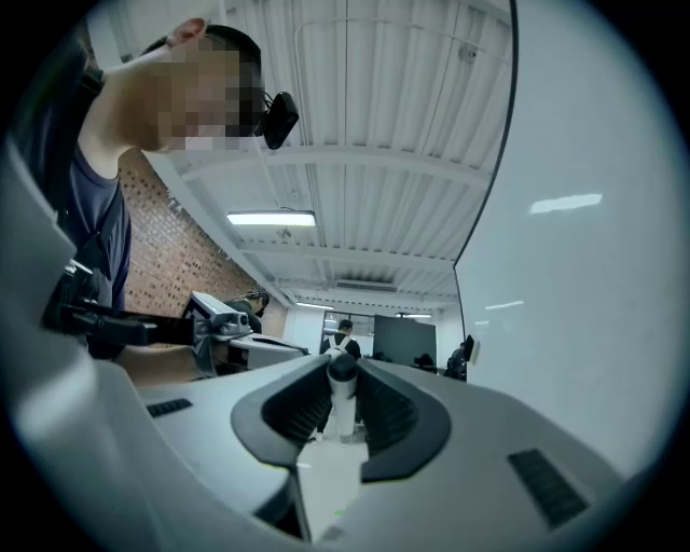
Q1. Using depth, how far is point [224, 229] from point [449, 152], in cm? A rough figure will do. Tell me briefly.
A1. Between point [224, 229] and point [449, 152], the distance is 344 cm.

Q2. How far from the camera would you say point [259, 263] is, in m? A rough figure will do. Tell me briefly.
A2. The distance between the lens and point [259, 263] is 3.74 m.

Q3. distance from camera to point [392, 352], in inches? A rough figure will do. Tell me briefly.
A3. Point [392, 352] lies at roughly 74 in from the camera.

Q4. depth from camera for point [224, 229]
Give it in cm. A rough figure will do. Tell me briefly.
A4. The distance between the lens and point [224, 229] is 250 cm.

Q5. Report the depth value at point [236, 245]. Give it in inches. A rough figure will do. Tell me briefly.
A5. From the viewpoint of this photo, point [236, 245] is 114 in away.

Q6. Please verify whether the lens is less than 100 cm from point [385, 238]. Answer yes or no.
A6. no

